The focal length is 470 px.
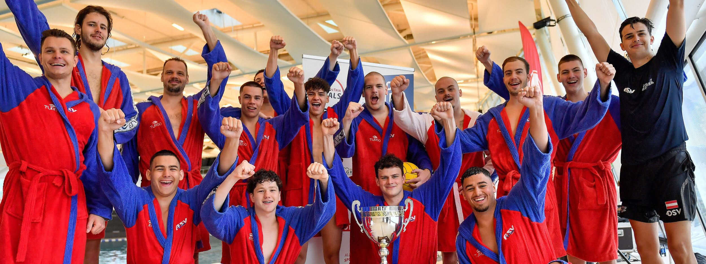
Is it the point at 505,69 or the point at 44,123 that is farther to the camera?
the point at 505,69

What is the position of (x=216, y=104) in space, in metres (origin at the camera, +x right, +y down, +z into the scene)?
(-1.14, -0.23, 3.93)

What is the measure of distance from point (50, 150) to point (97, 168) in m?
0.34

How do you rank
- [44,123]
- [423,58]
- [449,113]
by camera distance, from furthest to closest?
[423,58], [449,113], [44,123]

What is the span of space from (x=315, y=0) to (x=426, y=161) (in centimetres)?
1053

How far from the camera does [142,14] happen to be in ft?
46.7

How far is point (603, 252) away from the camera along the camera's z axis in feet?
11.9

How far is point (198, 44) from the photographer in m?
17.5

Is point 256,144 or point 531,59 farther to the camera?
point 531,59

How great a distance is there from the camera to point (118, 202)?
3.19 metres

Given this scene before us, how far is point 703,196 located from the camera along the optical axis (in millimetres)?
5082

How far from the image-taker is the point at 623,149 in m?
3.66

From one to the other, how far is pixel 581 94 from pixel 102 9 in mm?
4085

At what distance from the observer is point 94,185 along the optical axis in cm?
324

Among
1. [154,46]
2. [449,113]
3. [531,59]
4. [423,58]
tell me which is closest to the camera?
[449,113]

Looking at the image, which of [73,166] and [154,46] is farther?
[154,46]

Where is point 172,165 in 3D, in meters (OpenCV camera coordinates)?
(-1.34, 0.25, 3.51)

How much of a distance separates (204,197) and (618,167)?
6.74m

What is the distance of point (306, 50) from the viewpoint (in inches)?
545

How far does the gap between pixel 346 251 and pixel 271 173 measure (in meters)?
1.58

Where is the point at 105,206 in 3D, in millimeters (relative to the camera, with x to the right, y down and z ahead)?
(-1727, 517, 3291)

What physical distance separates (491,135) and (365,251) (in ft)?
4.70

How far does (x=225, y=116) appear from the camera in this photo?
4750 millimetres
